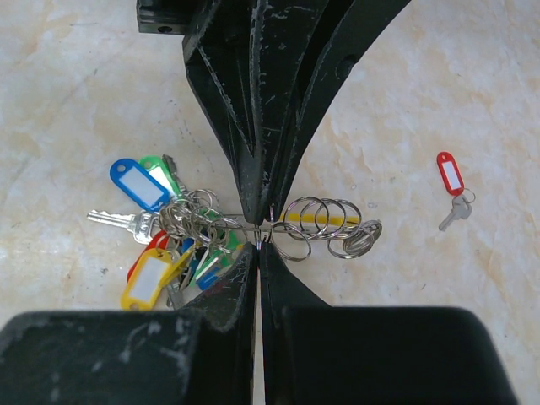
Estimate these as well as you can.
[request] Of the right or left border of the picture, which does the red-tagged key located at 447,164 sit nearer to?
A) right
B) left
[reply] A
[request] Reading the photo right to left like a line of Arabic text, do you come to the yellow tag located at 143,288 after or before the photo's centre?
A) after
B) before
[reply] A
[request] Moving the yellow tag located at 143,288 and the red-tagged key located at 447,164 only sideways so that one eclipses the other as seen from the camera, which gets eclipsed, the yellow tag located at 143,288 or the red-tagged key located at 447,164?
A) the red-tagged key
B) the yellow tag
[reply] A
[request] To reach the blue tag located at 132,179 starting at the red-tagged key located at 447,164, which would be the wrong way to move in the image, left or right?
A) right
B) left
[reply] A
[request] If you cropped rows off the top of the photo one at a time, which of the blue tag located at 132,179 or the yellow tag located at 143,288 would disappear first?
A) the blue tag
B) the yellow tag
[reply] A
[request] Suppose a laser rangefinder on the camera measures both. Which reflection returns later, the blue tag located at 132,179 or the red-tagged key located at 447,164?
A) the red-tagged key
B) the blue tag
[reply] A
